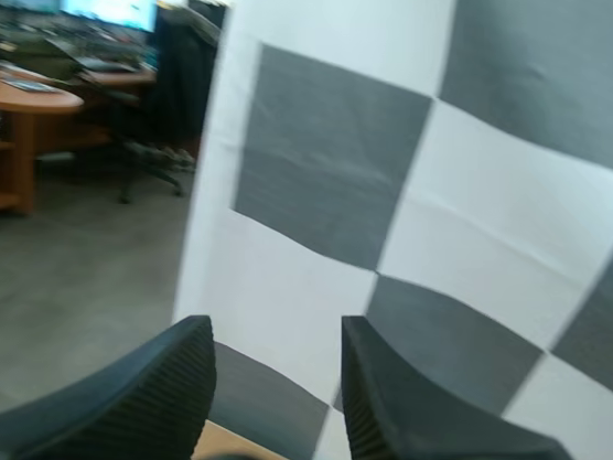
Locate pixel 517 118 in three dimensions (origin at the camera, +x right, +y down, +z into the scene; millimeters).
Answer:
(147, -78, 291)

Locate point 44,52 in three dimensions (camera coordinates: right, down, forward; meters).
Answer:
(-1.402, -0.953, 2.311)

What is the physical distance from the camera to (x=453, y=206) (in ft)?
1.096

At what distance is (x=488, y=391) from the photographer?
1.225ft

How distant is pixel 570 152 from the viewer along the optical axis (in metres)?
0.281

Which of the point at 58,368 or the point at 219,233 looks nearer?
the point at 219,233

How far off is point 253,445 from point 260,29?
43.0 centimetres

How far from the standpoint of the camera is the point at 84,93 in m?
2.681

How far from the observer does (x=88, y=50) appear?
115.43 inches

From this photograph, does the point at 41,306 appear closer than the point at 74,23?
Yes

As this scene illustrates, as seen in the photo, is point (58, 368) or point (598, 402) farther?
point (58, 368)

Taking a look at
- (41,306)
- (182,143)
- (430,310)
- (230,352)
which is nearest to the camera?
(430,310)

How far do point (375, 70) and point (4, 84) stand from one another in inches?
81.73

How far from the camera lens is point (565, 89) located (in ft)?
0.901

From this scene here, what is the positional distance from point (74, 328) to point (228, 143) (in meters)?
1.597

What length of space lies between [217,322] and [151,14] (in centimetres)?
373.3

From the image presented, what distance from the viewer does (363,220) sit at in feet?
1.212

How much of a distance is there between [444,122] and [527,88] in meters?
0.061

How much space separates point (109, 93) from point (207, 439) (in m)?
2.646

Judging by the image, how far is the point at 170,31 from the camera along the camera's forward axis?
100.49 inches

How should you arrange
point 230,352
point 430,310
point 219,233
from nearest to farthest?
point 430,310
point 219,233
point 230,352

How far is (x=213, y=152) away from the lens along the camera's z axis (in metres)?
0.416

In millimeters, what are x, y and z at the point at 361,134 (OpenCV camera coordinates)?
(45, -79, 352)
